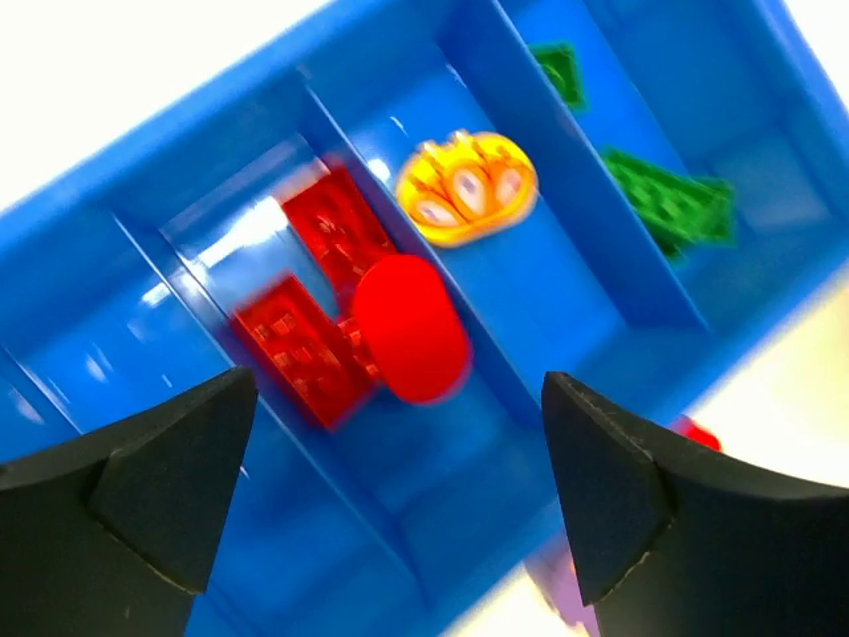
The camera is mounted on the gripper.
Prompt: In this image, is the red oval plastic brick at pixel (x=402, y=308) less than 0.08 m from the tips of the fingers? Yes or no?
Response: Yes.

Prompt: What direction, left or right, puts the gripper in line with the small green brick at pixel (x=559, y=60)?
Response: In the photo, the small green brick at pixel (x=559, y=60) is found to the right of the gripper.

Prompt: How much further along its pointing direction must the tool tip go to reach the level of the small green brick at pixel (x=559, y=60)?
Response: The remaining forward travel before the fingers are even with the small green brick at pixel (x=559, y=60) is 0.173 m.

